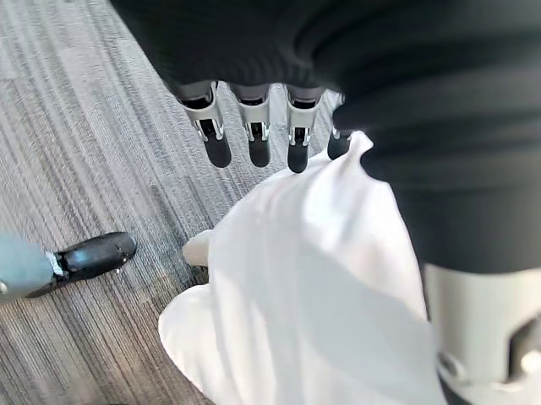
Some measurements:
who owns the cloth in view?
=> Can't tell from the photo.
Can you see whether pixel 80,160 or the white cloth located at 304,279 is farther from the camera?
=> Pixel 80,160.
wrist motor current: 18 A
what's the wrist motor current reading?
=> 18 A
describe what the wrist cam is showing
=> A black and silver robot hand with several fingers is over a bunched white cloth on a grey streaked surface.
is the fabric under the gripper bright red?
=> No, it's white.
